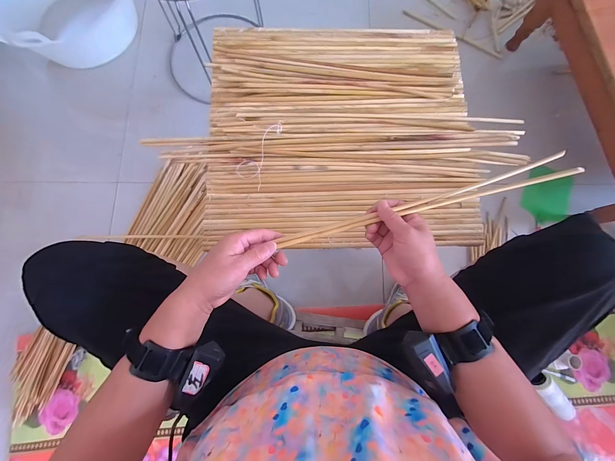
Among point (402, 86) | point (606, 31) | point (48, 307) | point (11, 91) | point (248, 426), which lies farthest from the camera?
point (11, 91)

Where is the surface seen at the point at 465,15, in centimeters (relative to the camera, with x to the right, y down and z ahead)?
(56.0, -76.3, 92.4)

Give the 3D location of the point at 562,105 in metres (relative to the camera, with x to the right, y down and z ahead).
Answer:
(0.812, -0.398, 0.833)

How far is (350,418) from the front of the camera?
0.254 m

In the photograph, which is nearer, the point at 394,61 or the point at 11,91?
the point at 394,61

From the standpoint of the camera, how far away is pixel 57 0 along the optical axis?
951mm

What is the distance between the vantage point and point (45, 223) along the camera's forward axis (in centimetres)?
87.0

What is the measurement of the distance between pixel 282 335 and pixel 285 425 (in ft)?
0.816

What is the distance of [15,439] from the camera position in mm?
661

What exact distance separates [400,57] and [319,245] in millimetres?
404

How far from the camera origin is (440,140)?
0.459m

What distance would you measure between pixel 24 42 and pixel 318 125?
0.920 meters

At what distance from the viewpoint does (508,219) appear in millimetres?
788

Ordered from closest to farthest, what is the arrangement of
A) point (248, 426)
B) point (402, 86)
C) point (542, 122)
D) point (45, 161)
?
1. point (248, 426)
2. point (402, 86)
3. point (542, 122)
4. point (45, 161)

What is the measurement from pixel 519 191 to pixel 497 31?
596mm

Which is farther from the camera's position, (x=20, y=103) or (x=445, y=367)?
(x=20, y=103)

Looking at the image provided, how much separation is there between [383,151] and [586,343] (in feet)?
2.575

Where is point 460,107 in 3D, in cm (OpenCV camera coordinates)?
(28.3, -22.9, 48.5)

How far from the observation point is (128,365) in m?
0.284

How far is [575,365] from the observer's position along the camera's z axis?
2.002ft

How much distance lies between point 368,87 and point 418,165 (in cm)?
17.6

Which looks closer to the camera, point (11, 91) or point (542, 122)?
point (542, 122)

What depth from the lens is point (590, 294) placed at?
31.5 cm
